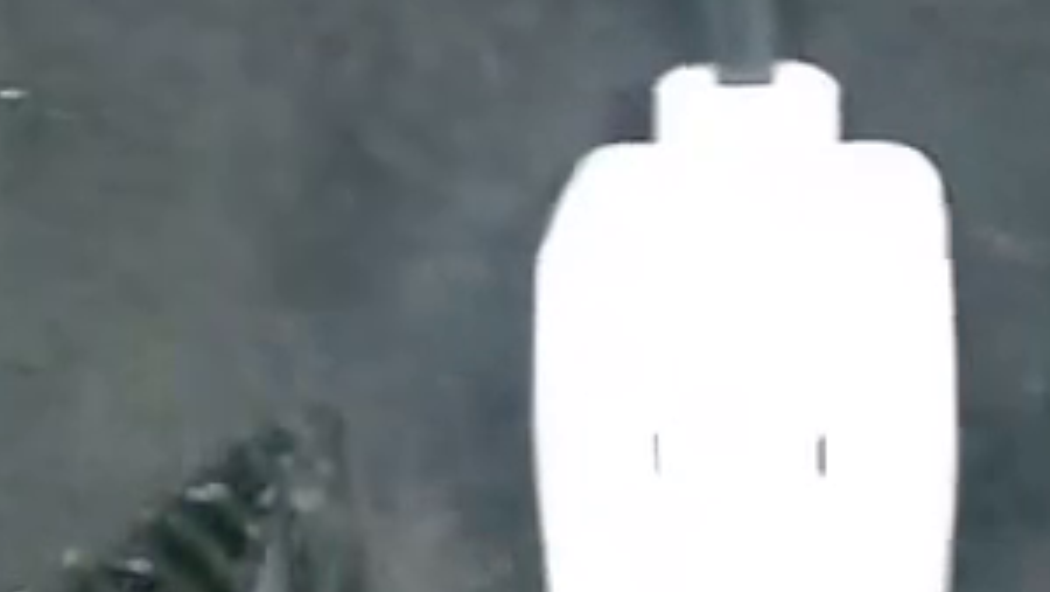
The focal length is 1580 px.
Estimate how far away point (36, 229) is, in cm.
13.8
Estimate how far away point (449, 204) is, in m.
0.13
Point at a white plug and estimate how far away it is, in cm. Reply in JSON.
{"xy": [747, 436], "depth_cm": 10.8}
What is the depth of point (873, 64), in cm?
11.9
